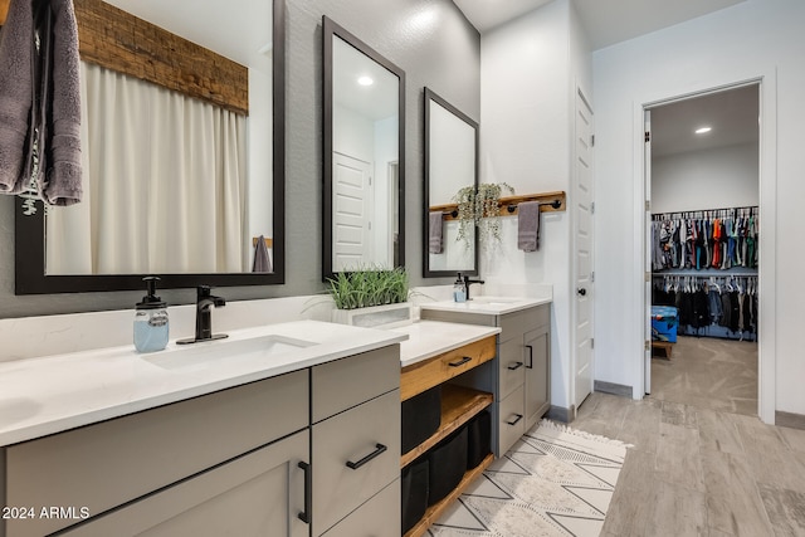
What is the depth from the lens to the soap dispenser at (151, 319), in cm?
95.6
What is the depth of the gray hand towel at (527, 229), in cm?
252.9
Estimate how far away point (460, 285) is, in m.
2.322
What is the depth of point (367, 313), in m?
1.667
